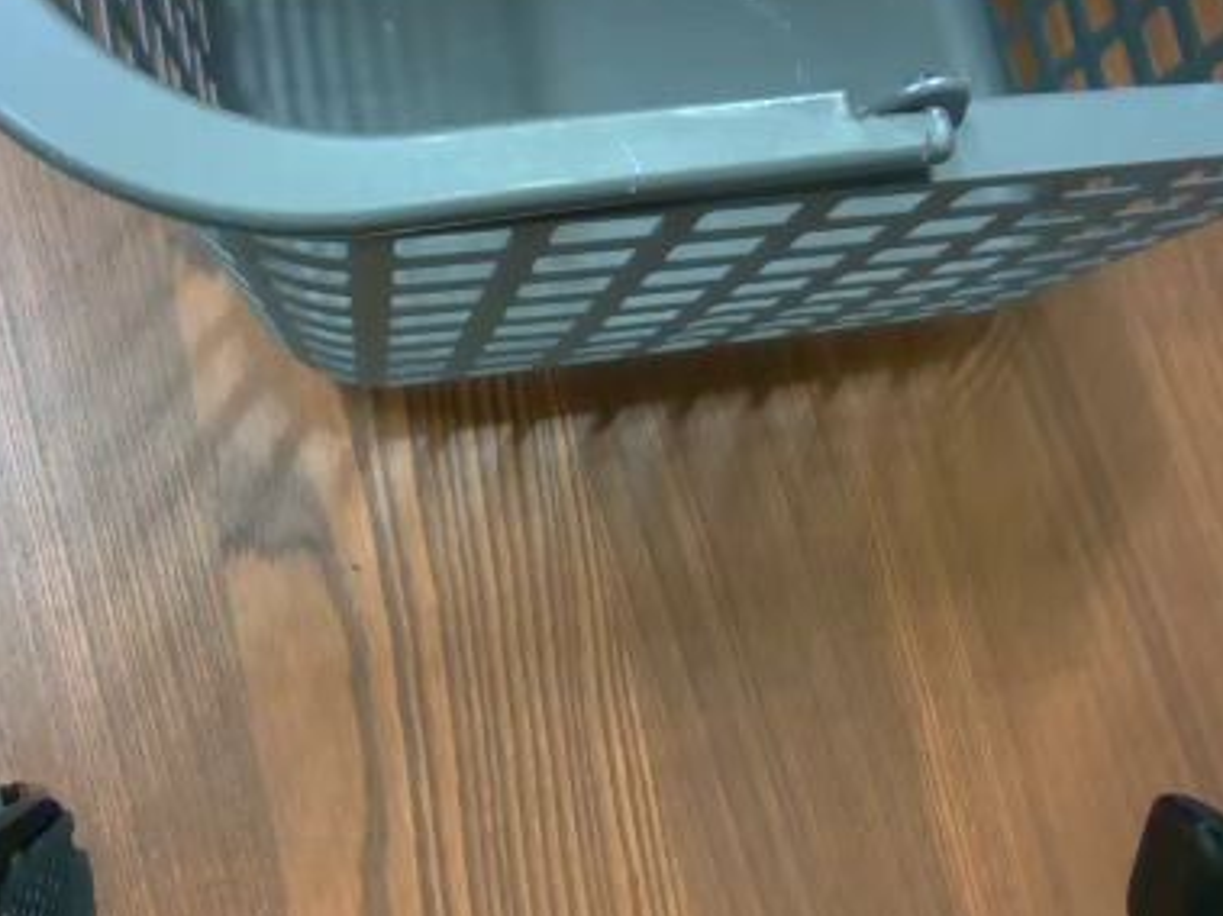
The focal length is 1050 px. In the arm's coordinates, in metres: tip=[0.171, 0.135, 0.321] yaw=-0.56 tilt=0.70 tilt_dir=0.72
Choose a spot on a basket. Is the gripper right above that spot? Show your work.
Basket: pixel (550, 133)
Spot straight below the gripper: (406, 741)
Gap right in the image ≈ 0.003 m
Gap up in the image ≈ 0.106 m
Image right, in the arm's axes = (cos(yaw), sin(yaw)) = (cos(-0.56), sin(-0.56)) = (0.847, -0.531)
Image up, in the arm's axes = (-sin(yaw), cos(yaw)) = (0.531, 0.847)
Move = gap right · image right + gap up · image up = 0.003 · (0.847, -0.531) + 0.106 · (0.531, 0.847) = (0.059, 0.088) m
Goal = tip + move = (0.171, 0.135) + (0.059, 0.088) = (0.230, 0.223) m
Distance to move = √(0.059² + 0.088²) = 0.106 m
Lined up (within 0.02 m)? 0.106 ≥ 0.02, so no
